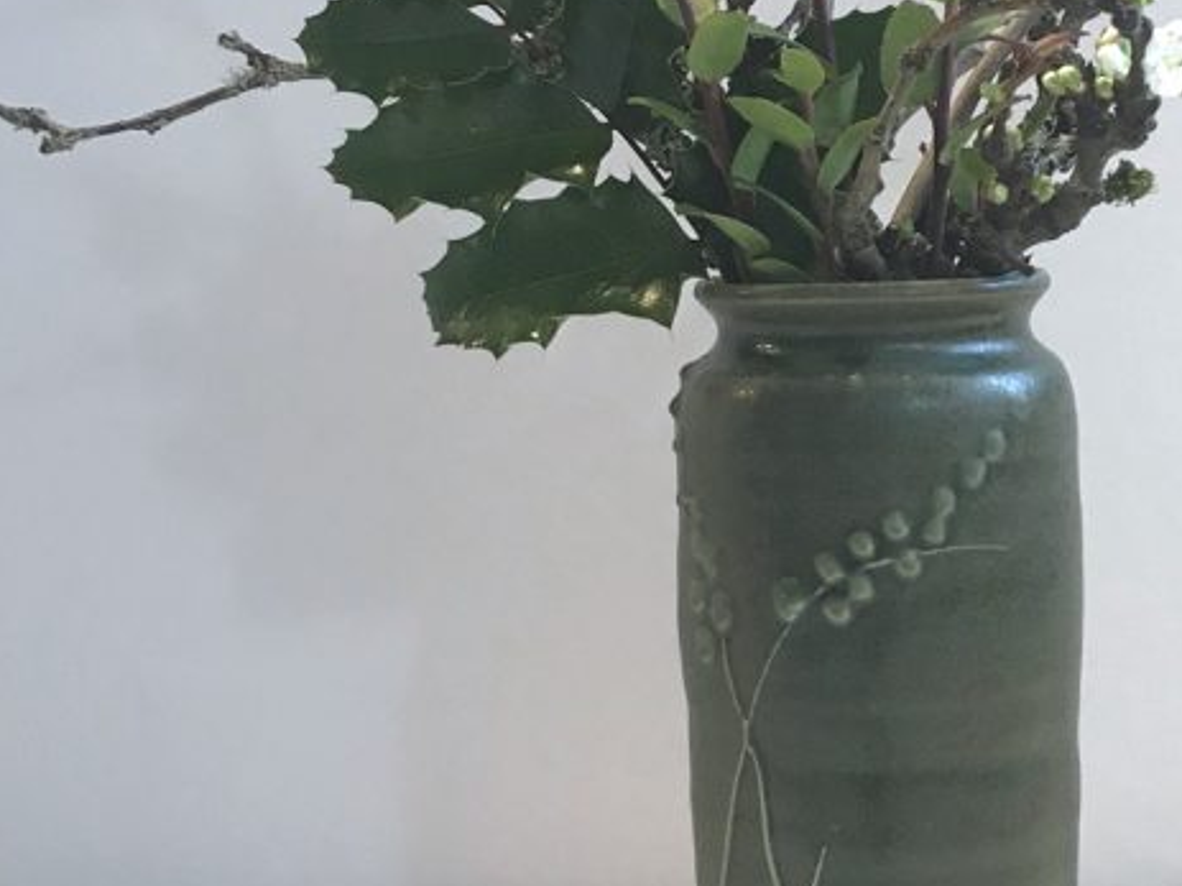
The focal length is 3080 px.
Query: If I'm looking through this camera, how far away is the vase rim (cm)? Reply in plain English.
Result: Estimated at 73.8 centimeters.
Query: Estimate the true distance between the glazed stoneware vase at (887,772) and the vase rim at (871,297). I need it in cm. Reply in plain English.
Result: Around 11.5 centimeters.
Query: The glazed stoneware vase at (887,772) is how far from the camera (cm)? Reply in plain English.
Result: Depth: 74.2 centimeters.
